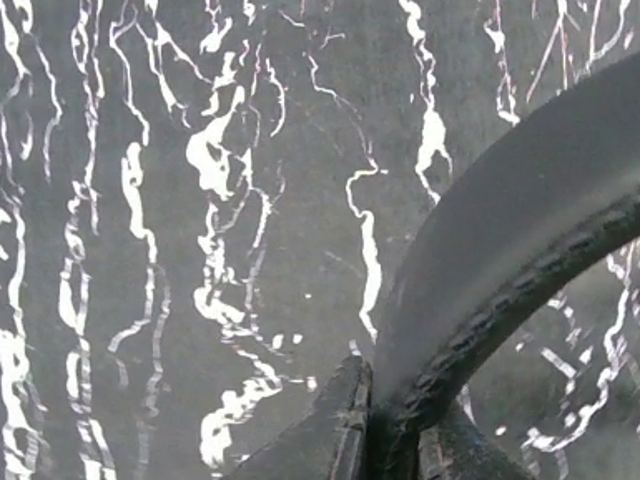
| foreground pick, the surface at <59, 10> vs the surface at <627, 467> | surface at <627, 467> |
| sensor-to-surface at <235, 211> distance (inches) | 15.3 |
| the surface at <414, 195> distance from viewpoint (inches) | 13.4 |
| the surface at <286, 190> range from camera (inches) | 14.7 |
| range to the surface at <594, 459> (inches) | 11.6 |
| depth reading for the surface at <457, 151> (inches) | 13.0 |
| distance from the surface at <627, 467> to the surface at <457, 151> (inches) | 6.3 |
| d(the surface at <59, 10>, the surface at <414, 195>) (inches) | 10.0 |
